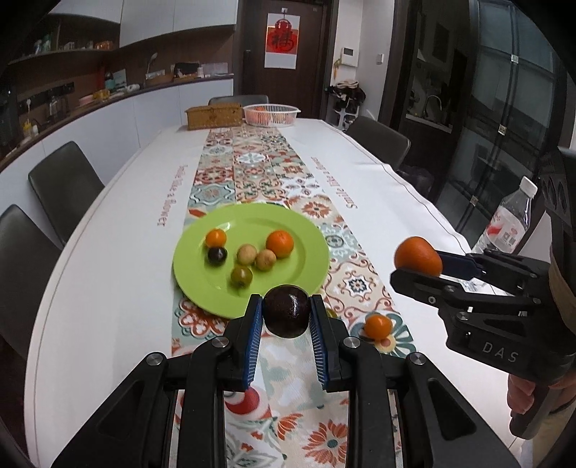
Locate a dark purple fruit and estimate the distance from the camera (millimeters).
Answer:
(286,310), 106 millimeters

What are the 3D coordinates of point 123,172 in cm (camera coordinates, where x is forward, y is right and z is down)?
(52.9, -50.5, -22.4)

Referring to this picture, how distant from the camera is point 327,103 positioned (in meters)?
1.964

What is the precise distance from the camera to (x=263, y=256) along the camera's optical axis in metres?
0.284

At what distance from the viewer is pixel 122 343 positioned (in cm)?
19.8

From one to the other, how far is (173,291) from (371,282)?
275mm

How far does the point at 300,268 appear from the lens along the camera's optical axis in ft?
0.978

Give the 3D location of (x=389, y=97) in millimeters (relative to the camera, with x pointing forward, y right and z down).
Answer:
(1429, 886, -1261)

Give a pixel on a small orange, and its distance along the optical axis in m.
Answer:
(378,326), 0.222 m

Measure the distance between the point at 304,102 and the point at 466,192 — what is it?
1.856 meters

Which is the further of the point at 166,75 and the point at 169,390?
the point at 166,75

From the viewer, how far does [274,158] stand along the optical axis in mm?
594

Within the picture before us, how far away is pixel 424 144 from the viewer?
6.031 feet

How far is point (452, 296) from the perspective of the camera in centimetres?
9.7

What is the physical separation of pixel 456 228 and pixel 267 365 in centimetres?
151.8

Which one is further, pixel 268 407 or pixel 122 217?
pixel 122 217

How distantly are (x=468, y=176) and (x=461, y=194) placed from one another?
134 mm

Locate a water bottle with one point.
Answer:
(509,219)

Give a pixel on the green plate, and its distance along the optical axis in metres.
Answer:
(302, 230), 0.345 metres

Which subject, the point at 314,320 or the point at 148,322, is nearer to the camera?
the point at 314,320

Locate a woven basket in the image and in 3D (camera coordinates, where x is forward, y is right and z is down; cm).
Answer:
[214, 115], at (81.6, -31.0, -56.8)

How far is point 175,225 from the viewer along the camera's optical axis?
36.1cm
